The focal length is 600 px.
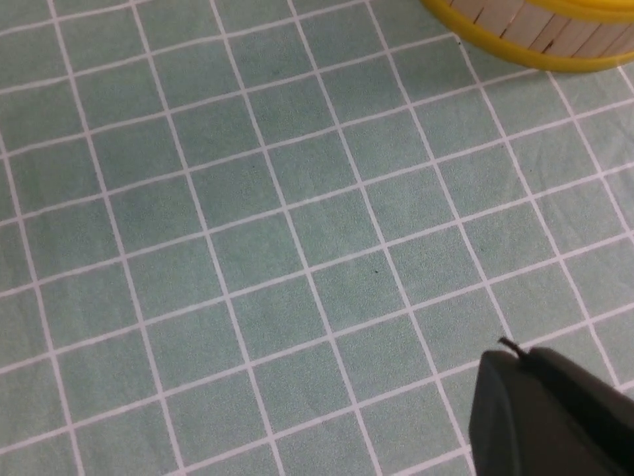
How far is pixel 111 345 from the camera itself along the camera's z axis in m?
0.314

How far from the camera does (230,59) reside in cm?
37.3

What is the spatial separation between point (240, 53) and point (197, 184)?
92 millimetres

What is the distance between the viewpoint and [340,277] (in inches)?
13.41

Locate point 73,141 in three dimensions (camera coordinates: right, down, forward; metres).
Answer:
(-0.142, -0.056, 0.344)

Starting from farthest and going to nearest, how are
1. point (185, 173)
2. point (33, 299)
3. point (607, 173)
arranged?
point (607, 173)
point (185, 173)
point (33, 299)

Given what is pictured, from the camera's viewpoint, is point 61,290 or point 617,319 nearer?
point 61,290

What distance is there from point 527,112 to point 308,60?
142 millimetres

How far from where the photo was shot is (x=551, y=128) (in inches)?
15.24

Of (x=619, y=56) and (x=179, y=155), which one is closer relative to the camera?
(x=179, y=155)

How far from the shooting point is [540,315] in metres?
0.350

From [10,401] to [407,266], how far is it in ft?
0.739

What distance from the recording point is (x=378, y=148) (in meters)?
0.367

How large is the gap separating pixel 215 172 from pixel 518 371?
0.880 ft

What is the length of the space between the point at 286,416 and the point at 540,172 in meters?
0.214

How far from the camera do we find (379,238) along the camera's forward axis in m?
0.351

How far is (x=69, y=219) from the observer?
33.0cm

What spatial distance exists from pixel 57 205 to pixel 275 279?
13.0cm

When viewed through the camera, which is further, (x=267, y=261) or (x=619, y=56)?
(x=619, y=56)

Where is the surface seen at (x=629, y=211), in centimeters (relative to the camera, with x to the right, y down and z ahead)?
(19.1, -1.6, 37.7)

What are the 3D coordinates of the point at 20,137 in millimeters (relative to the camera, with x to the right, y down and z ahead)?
(-173, -59, 341)

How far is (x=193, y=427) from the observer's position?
30.7 cm

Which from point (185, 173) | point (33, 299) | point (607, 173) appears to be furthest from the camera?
point (607, 173)
